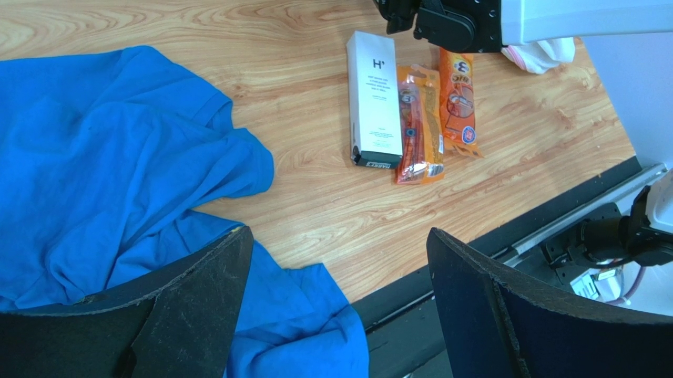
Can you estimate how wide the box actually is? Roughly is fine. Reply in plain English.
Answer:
About 60mm across.
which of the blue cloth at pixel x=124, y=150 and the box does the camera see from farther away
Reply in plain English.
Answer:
Probably the box.
